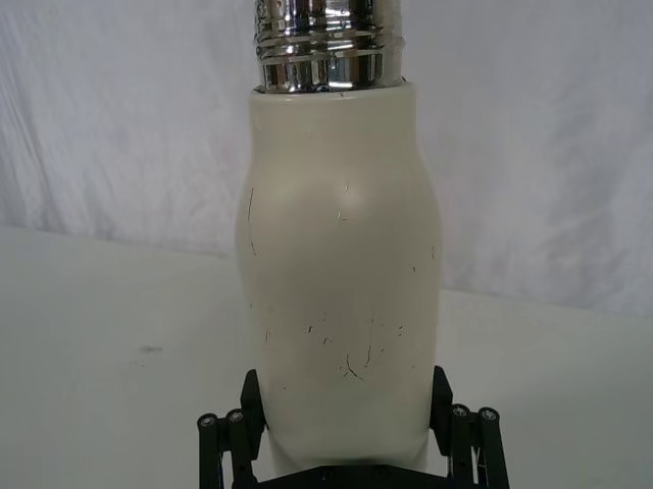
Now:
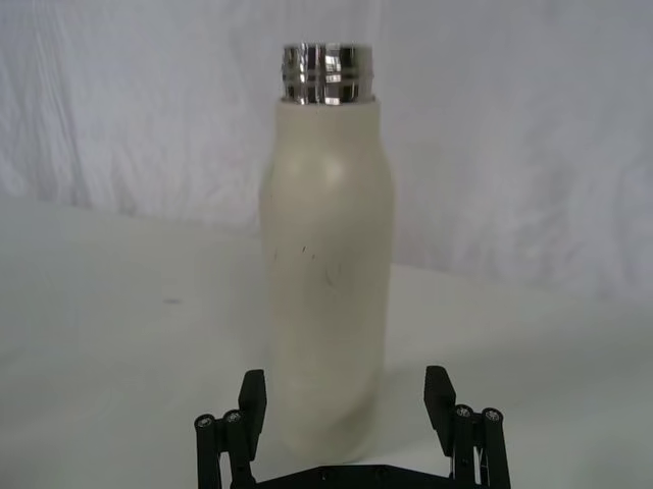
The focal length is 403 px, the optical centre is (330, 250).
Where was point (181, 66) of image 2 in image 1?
[152, 69]
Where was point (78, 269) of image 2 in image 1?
[39, 309]
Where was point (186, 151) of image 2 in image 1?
[164, 164]
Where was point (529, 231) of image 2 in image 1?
[560, 239]
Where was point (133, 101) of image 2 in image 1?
[102, 111]
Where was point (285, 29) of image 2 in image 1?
hidden
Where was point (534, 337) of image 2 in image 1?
[590, 376]
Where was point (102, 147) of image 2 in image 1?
[72, 164]
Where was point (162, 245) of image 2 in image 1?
[140, 273]
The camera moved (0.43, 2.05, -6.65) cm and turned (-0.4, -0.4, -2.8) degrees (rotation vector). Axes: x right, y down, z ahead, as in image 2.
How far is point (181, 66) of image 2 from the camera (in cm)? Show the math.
In image 1: (152, 69)
Lens distortion: small
Corrected for the turn = (152, 69) rotated by (0.4, 0.4, 2.8) degrees = (164, 58)
Shift in x = 164 - 181 = -17 px
Pixels from centre = 164 - 330 = -166 px
Depth = (focal length · move right - pixels from centre · move ahead) / shift = (403 · 0.43 - (-166) · (-6.65)) / (-17) = (173.29 - 1103.9) / (-17) = -930.61 / (-17) = 54.7 cm
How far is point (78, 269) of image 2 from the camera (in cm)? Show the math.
In image 1: (39, 309)
Lens distortion: small
Corrected for the turn = (39, 309) rotated by (0.4, 0.4, 2.8) degrees = (41, 292)
Shift in x = 41 - 78 = -37 px
Pixels from centre = 41 - 330 = -289 px
Depth = (focal length · move right - pixels from centre · move ahead) / shift = (403 · 0.43 - (-289) · (-6.65)) / (-37) = (173.29 - 1921.85) / (-37) = -1748.56 / (-37) = 47.3 cm
